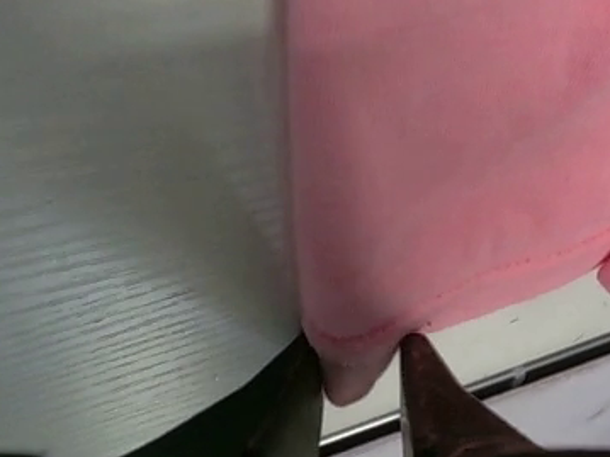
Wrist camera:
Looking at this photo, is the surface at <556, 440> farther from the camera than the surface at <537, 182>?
no
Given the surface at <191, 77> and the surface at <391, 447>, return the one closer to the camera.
surface at <191, 77>
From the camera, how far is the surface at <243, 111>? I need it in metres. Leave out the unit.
0.092
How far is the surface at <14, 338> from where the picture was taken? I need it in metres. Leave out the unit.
0.112
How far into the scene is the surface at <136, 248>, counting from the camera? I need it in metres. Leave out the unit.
0.105
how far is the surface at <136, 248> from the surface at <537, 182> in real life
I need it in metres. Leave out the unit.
0.073
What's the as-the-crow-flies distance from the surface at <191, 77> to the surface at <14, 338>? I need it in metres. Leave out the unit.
0.056
